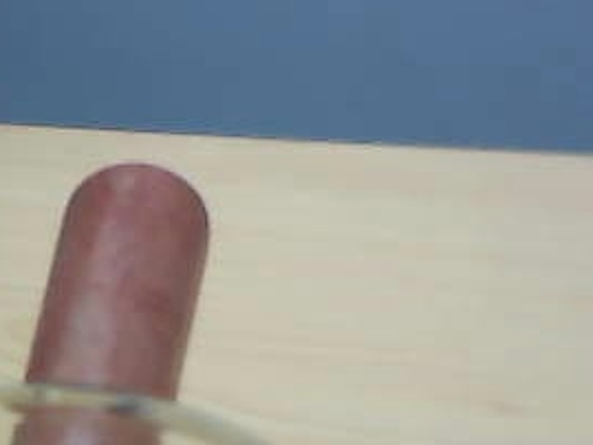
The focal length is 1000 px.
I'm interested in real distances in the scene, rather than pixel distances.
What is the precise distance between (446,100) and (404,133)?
90 millimetres

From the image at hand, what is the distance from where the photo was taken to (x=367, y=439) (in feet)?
1.16

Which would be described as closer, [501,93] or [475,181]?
[475,181]

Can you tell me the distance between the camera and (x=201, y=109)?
1.84 m

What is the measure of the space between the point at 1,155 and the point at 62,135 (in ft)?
0.13

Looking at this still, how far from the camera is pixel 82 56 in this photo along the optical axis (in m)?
1.88

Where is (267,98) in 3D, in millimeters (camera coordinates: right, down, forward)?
(-51, -216, 1777)

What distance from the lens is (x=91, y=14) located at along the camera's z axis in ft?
5.96

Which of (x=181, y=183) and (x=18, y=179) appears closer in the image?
(x=181, y=183)

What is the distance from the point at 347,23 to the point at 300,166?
115.2 cm

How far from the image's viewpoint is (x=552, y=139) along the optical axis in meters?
1.69

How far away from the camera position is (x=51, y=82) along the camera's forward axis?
76.53 inches

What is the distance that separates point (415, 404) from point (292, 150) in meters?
0.22

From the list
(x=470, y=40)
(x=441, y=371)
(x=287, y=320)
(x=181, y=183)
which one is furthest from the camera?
(x=470, y=40)

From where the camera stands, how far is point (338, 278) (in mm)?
444

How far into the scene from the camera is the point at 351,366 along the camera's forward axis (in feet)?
1.28

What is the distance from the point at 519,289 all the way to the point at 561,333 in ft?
0.11

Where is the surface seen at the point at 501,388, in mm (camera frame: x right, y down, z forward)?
(74, 61, 373)

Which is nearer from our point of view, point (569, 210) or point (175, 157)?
point (569, 210)

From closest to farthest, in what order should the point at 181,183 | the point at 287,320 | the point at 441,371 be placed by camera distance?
the point at 181,183 < the point at 441,371 < the point at 287,320

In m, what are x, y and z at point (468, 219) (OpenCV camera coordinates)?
(0.078, -0.001, 0.476)

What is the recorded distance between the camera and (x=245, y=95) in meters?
1.79

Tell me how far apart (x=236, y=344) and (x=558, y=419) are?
12.6 cm
